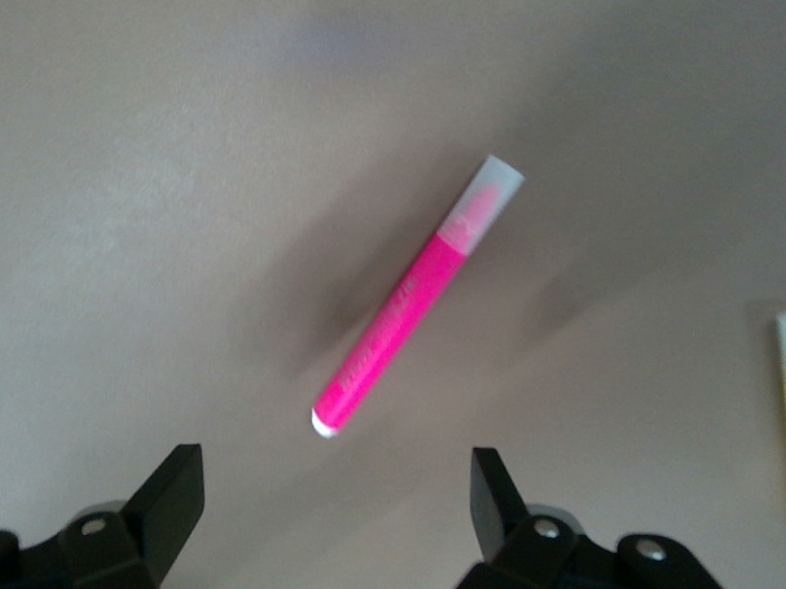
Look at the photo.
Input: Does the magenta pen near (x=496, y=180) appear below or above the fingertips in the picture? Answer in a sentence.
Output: The magenta pen near (x=496, y=180) appears above the fingertips in the picture.
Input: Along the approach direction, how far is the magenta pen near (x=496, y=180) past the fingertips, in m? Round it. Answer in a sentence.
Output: Counting only the direction the gripper points, the magenta pen near (x=496, y=180) is ahead of the jaw tips by 0.04 m.
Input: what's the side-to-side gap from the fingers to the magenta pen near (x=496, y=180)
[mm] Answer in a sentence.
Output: Relative to the jaws, the side-to-side position of the magenta pen near (x=496, y=180) is 57 mm right.
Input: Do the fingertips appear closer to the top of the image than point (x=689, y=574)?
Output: Yes.
